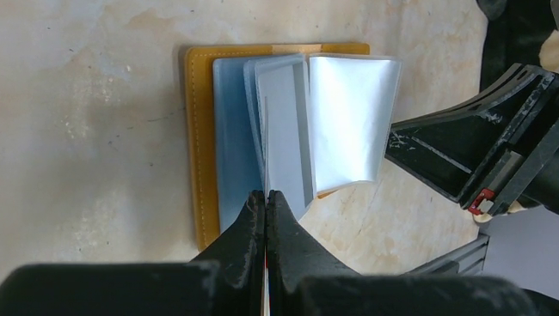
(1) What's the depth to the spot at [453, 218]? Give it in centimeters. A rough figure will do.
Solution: 54 cm.
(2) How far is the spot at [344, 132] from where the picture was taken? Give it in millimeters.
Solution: 237 mm.
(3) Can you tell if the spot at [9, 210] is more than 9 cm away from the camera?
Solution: Yes.
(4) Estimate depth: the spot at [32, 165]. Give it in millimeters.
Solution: 128 mm.
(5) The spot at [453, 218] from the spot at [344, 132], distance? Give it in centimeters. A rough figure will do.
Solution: 38 cm.
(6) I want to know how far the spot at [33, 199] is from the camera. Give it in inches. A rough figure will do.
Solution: 5 in.
